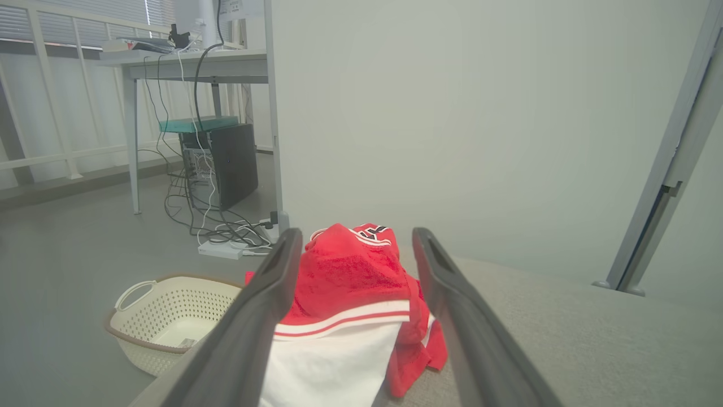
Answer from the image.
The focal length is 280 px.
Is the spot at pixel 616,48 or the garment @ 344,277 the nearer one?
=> The garment @ 344,277
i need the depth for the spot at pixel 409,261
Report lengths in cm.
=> 45.3 cm
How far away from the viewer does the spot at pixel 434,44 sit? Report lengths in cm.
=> 62.7 cm
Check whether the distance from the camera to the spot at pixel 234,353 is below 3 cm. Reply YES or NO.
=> NO
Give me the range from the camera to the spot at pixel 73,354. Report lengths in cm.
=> 66.6 cm
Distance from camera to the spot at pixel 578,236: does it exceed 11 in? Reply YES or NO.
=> YES
